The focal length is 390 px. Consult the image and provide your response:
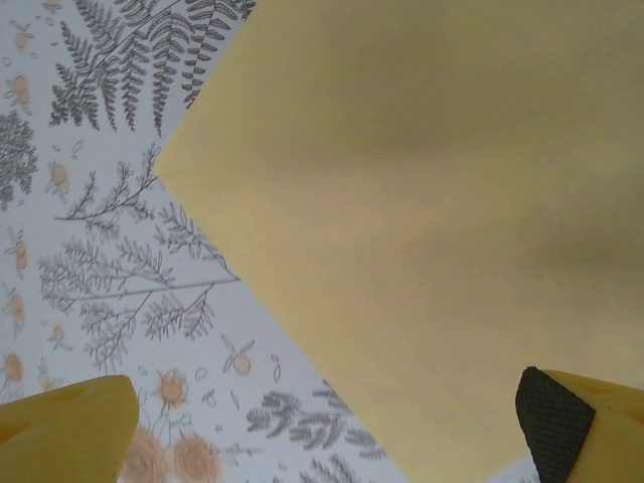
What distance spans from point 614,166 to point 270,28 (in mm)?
131

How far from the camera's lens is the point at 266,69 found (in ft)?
0.520

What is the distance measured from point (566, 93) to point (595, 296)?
0.063 metres

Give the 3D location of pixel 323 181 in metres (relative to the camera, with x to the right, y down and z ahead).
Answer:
(-0.001, -0.023, 0.153)

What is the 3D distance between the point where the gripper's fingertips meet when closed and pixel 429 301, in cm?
6.1

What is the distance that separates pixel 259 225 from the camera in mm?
167

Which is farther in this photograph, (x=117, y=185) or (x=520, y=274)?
(x=117, y=185)

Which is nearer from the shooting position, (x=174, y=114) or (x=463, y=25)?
(x=463, y=25)

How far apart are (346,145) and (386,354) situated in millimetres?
81

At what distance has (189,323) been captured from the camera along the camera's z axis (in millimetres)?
189

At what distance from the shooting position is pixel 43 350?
0.240 meters

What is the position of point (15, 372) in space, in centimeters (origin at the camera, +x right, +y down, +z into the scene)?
(-20.3, 8.6, 25.5)

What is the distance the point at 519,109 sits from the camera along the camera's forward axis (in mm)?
123

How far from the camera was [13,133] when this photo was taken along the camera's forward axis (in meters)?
0.231

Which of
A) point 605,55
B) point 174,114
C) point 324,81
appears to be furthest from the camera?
point 174,114

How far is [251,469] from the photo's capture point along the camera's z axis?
0.182 metres

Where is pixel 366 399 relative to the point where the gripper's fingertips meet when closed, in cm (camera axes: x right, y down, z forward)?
(1.5, 2.7, 6.1)

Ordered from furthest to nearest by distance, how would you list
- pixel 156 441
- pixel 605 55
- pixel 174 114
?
pixel 156 441, pixel 174 114, pixel 605 55

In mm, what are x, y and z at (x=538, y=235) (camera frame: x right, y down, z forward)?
(68, -2, 125)

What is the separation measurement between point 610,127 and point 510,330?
2.72 inches

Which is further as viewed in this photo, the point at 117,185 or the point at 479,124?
the point at 117,185

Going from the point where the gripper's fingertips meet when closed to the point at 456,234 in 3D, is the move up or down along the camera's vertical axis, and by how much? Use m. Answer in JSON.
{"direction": "up", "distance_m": 0.038}

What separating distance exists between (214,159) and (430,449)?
0.146 meters

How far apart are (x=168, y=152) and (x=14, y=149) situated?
12.3 cm

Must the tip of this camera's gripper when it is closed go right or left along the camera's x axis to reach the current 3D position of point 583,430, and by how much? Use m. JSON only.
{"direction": "right", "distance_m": 0.047}

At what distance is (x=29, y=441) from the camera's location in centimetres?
6.2

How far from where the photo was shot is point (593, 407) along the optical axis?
0.070 meters
